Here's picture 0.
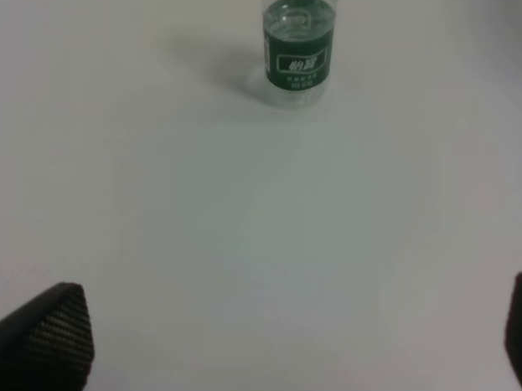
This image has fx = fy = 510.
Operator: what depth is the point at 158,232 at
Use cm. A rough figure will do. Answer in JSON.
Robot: {"result_cm": 39}
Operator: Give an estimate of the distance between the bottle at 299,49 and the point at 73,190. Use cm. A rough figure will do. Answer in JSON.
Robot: {"result_cm": 21}
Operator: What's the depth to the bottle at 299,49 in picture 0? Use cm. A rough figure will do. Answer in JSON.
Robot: {"result_cm": 41}
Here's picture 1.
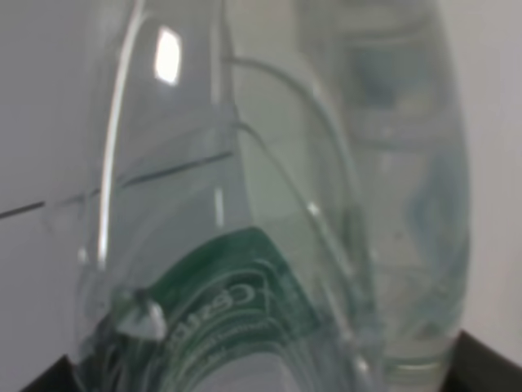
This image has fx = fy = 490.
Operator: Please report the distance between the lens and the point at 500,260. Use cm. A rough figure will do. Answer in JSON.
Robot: {"result_cm": 32}
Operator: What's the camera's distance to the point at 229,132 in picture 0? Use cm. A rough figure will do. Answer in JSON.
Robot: {"result_cm": 45}
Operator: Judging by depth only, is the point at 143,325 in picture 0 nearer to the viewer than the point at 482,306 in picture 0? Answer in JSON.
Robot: {"result": false}
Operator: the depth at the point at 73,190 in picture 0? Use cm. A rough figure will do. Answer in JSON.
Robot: {"result_cm": 41}
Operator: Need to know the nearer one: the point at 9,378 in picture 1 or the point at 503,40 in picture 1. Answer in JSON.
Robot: {"result": "point at 503,40 in picture 1"}
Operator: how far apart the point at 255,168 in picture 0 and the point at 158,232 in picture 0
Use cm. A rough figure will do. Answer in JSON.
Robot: {"result_cm": 10}
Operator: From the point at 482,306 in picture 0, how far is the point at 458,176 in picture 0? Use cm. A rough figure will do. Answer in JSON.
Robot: {"result_cm": 34}
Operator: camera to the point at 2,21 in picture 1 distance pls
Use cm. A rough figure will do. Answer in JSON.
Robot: {"result_cm": 30}
